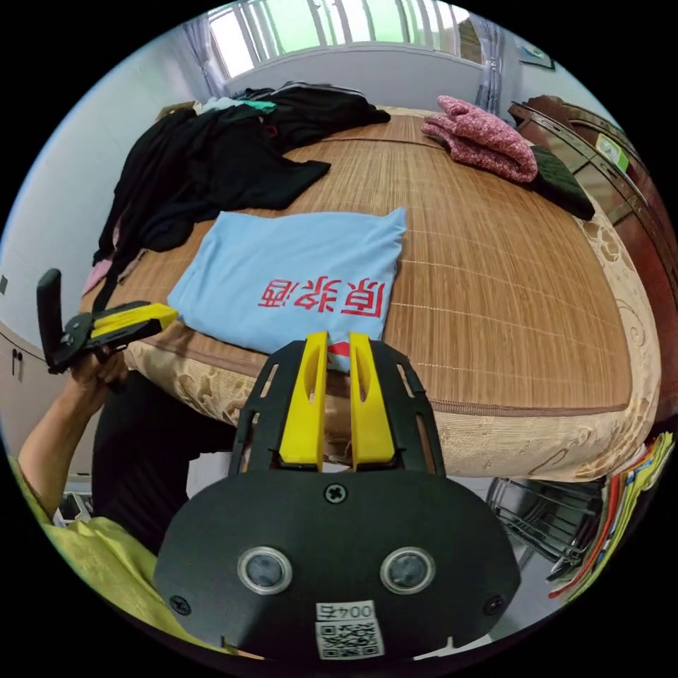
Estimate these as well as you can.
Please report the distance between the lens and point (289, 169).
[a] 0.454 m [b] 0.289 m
a
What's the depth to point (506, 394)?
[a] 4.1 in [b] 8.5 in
b
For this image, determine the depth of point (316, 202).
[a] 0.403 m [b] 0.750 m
a
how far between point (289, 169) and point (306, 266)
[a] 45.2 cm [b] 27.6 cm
a
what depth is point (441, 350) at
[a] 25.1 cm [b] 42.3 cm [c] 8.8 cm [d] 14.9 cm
a
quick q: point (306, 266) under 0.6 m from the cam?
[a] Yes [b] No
a
